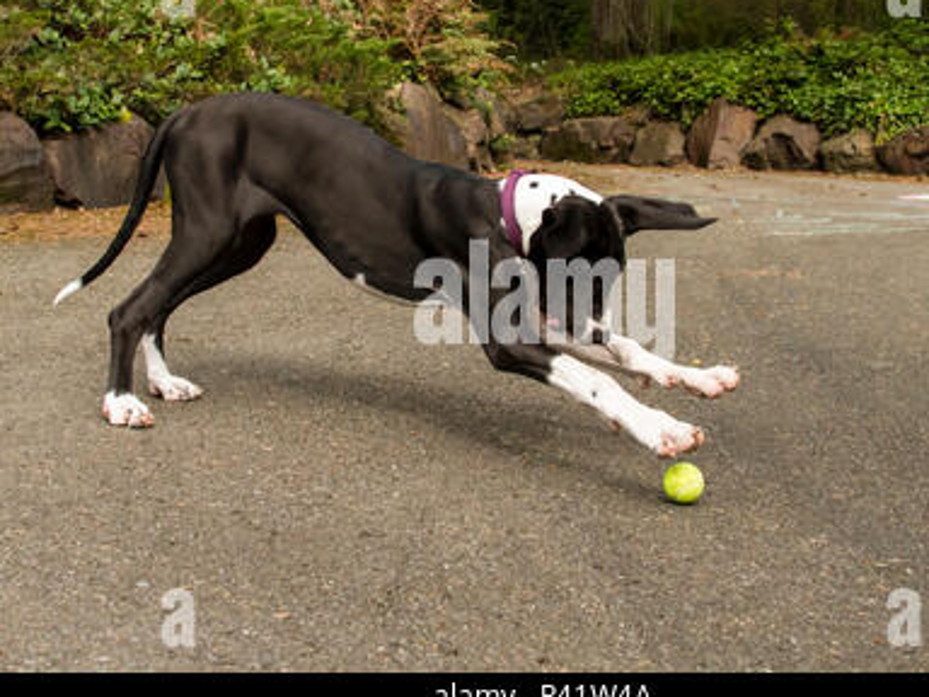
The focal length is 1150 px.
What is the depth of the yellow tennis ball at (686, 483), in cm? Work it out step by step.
Edges: (661, 483), (705, 483)
Real size ≈ 13.9 cm
Size in pixels = 705 - 661 = 44 px
Distance = focal length × real size / size in pixels = 1150 × 13.9 / 44 = 363.3 cm
